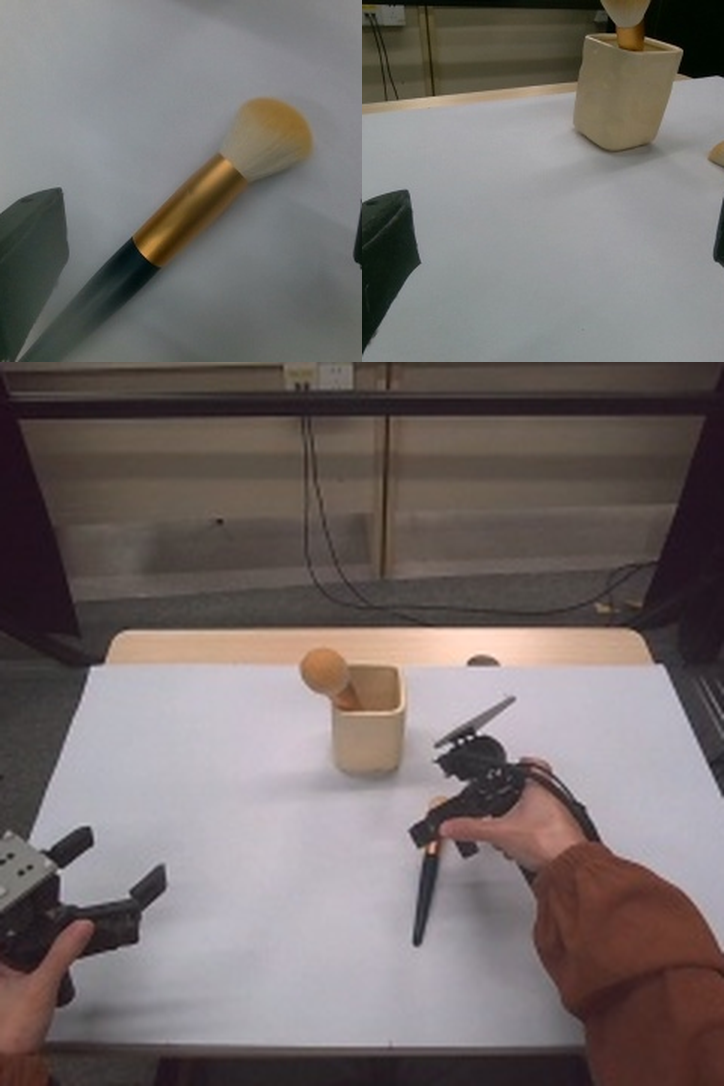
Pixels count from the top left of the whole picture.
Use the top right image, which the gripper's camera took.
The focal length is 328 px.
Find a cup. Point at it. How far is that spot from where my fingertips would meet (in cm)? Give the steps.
Where the fingertips would meet: at (562, 200), depth ≈ 11.2 cm
Cup: at (626, 91), depth ≈ 32.0 cm
Forward = object depth - fingertip depth = 32.0 - 11.2 = 20.8 cm
Right of the fingertips ≈ 8.3 cm
Down from the fingertips ≈ -9.5 cm
Straight-line distance = √(forward² + right² + down²) = √(20.8² + 8.3² + (-9.5)²) = 24.3 cm
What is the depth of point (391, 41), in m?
1.319
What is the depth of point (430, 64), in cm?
145.0
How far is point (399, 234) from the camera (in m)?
0.082
